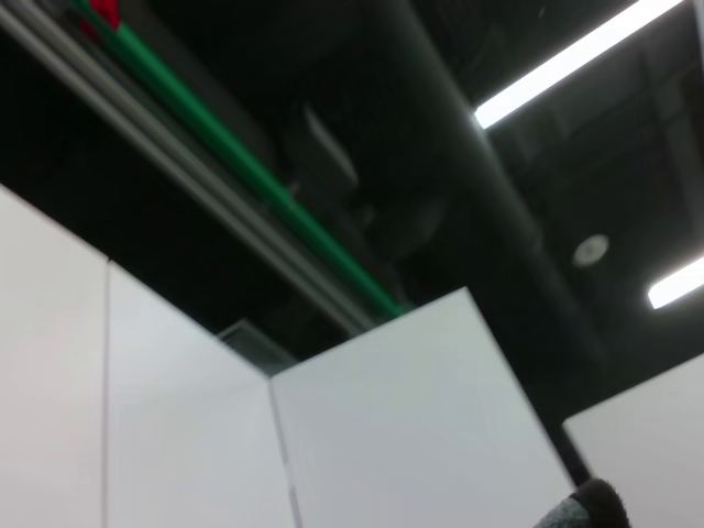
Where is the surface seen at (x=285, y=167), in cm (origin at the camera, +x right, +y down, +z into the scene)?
(-18.6, -31.3, 210.1)

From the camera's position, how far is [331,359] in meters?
1.111

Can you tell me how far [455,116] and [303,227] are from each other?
0.619m

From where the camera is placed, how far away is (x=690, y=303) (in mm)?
3004

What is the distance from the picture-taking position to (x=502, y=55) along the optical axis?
2198mm

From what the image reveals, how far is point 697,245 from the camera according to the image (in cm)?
300.7

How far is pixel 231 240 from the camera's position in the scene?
1.920 m

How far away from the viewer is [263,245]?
196.7cm

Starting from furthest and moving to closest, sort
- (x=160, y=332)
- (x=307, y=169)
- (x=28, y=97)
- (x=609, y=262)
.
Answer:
(x=609, y=262)
(x=307, y=169)
(x=28, y=97)
(x=160, y=332)

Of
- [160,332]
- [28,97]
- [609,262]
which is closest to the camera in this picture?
[160,332]

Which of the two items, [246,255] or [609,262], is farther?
[609,262]

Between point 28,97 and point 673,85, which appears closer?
point 28,97

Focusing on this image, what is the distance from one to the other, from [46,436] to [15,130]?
3.967ft

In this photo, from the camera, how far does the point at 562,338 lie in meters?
2.998

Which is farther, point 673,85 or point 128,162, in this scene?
point 673,85

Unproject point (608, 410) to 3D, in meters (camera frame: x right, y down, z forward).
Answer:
(0.535, 0.291, 1.370)

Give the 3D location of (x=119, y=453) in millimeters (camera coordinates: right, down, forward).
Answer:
(-225, 187, 675)

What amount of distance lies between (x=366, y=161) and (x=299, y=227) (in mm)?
340

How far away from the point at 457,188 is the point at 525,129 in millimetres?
344

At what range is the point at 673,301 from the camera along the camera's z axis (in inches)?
119.64

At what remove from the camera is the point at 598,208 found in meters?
2.742

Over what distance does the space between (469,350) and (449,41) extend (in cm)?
141.5

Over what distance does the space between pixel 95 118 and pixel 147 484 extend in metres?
1.159
